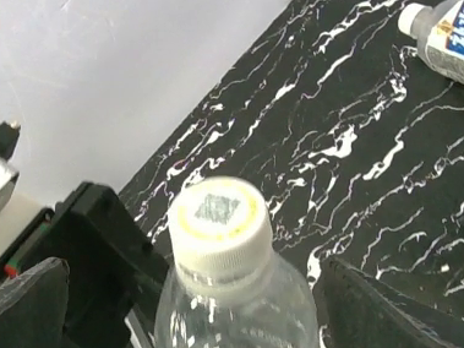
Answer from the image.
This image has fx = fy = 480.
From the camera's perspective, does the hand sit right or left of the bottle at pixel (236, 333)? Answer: Left.
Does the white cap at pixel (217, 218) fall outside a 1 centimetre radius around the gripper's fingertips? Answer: Yes.
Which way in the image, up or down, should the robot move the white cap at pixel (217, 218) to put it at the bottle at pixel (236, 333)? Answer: Down.
